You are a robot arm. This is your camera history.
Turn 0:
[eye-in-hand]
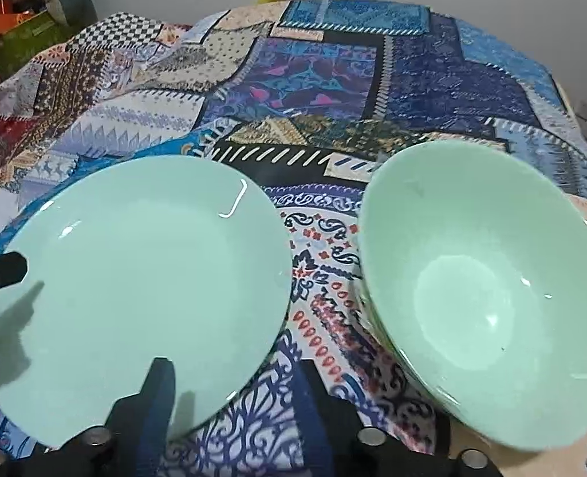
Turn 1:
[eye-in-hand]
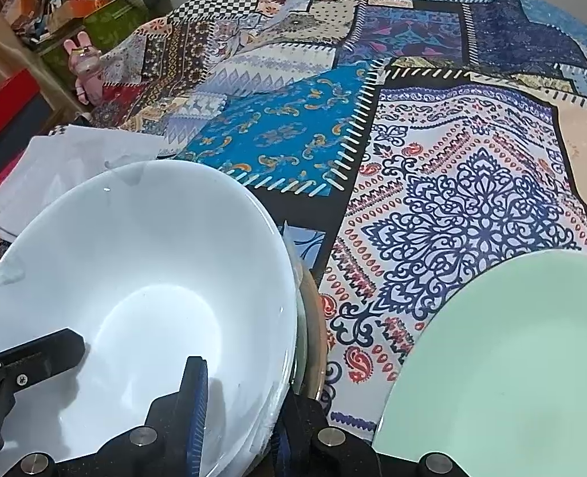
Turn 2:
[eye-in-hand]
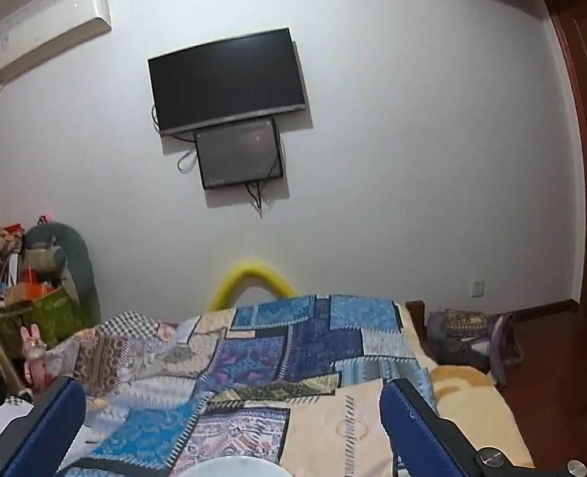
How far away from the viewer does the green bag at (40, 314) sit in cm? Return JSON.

{"value_cm": 136.5}

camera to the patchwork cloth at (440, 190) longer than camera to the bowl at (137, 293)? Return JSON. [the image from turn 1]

{"value": true}

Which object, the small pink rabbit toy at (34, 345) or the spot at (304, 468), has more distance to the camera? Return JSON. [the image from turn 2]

{"value": "small pink rabbit toy at (34, 345)"}

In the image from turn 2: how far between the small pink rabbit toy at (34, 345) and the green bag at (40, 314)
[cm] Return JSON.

{"value_cm": 53.7}

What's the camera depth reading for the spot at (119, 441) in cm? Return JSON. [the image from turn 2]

{"value_cm": 48.5}

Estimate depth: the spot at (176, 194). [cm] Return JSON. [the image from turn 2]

{"value_cm": 173.3}

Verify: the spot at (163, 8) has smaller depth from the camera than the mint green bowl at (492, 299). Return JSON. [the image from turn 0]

{"value": false}

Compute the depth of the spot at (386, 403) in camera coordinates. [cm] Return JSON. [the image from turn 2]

{"value_cm": 11.8}

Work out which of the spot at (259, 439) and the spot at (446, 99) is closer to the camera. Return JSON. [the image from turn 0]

{"value": "spot at (259, 439)"}

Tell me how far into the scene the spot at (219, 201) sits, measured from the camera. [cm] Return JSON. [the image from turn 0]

{"value_cm": 19.6}

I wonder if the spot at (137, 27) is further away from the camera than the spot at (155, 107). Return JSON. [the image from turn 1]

{"value": true}

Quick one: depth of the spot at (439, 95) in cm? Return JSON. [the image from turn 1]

{"value_cm": 27.1}

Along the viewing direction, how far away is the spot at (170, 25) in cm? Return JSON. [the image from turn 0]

{"value_cm": 68.1}

